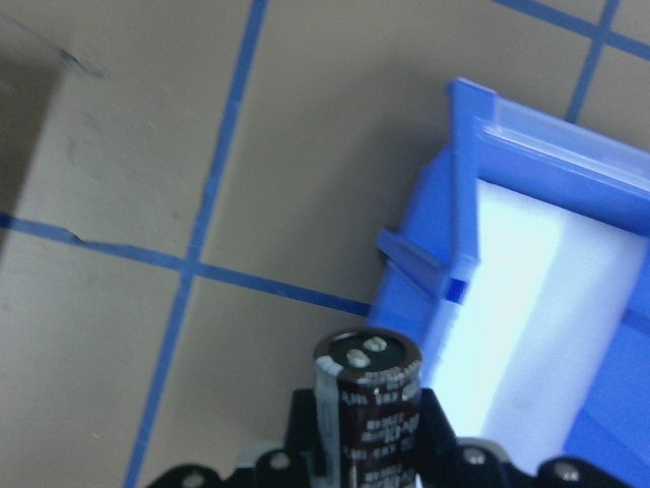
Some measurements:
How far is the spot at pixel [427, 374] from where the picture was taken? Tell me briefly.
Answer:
The camera is separated from the spot at pixel [427, 374] by 233 mm.
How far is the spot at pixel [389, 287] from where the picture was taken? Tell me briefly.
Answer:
The camera is separated from the spot at pixel [389, 287] by 339 mm.
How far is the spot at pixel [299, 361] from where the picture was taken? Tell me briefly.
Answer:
The camera is separated from the spot at pixel [299, 361] by 351 mm.
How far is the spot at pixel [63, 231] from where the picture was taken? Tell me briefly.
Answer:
The camera is separated from the spot at pixel [63, 231] by 314 mm.
